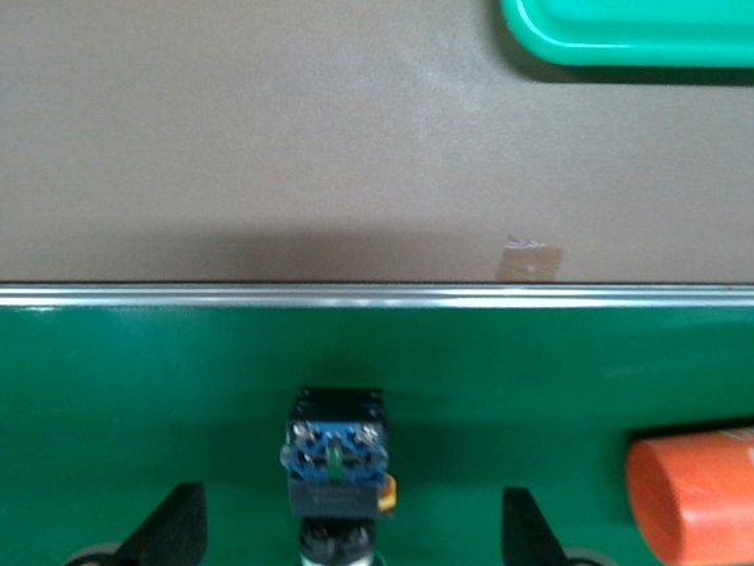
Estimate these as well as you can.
Check: the green tray at pixel 715,33 lies to the left of the end effector? Yes or no? Answer: No
Gripper frame: the green tray at pixel 715,33's up/down offset from the tool axis (inches)? Answer: It's 6.8 inches up.
How far ahead along the tool axis is the green tray at pixel 715,33 from the TCP (inches)? Answer: 2.7 inches along the approach axis.
